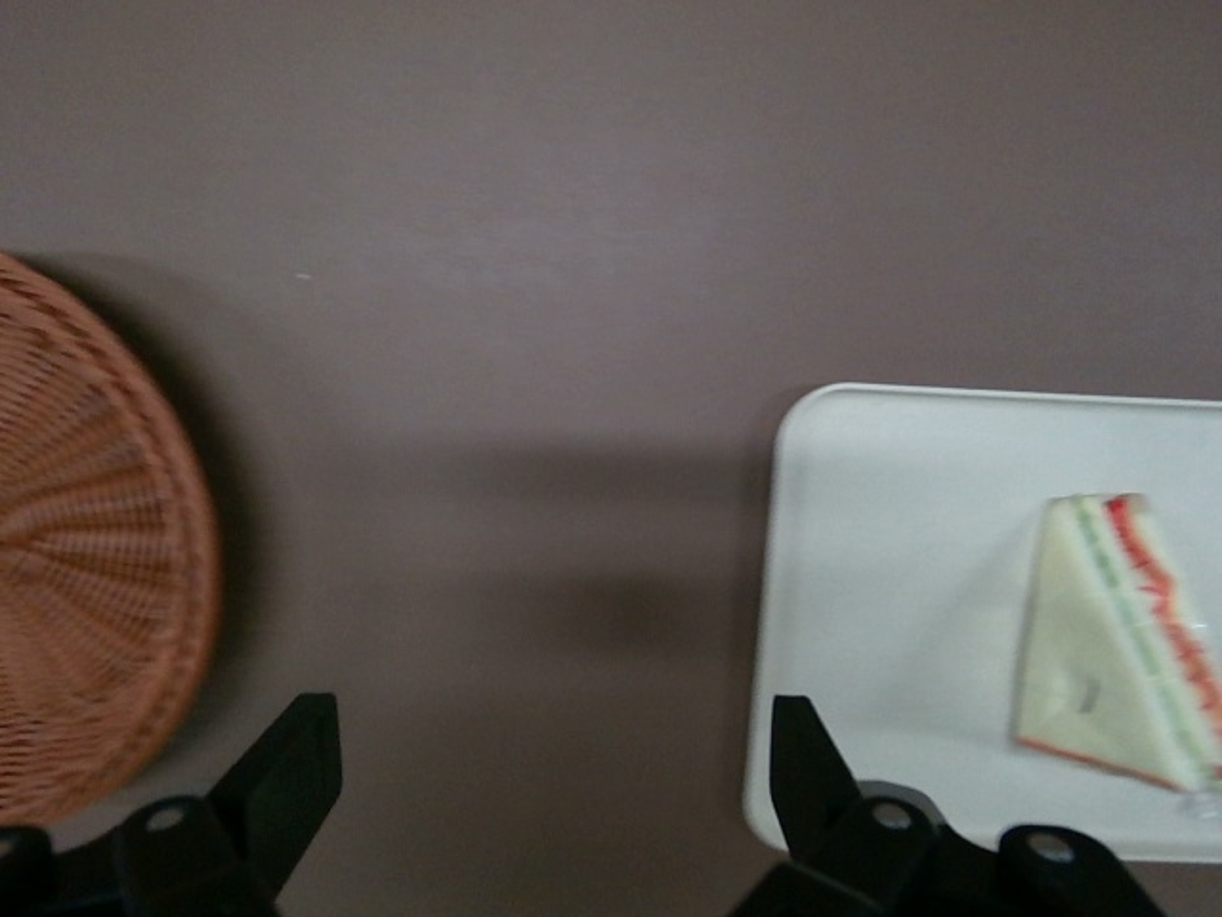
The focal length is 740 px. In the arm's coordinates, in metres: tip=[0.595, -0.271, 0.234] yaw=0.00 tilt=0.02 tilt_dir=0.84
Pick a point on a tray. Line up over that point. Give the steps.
Tray: at (877, 575)
Spot straight below the gripper: (583, 504)
Gap right in the picture ≈ 0.157 m
Gap up in the picture ≈ -0.041 m
Picture right, in the arm's axes = (cos(yaw), sin(yaw)) = (cos(0.00), sin(0.00)) = (1.000, 0.000)
Picture up, in the arm's axes = (-sin(yaw), cos(yaw)) = (0.000, 1.000)
Move = gap right × picture right + gap up × picture up = 0.157 × (1.000, 0.000) + (-0.041) × (0.000, 1.000) = (0.157, -0.041) m
Goal = tip + move = (0.595, -0.271) + (0.157, -0.041) = (0.752, -0.312) m
Distance to move = √(0.157² + (-0.041)²) = 0.162 m
Lined up to begin with (within 0.02 m)? 0.162 ≥ 0.02, so no
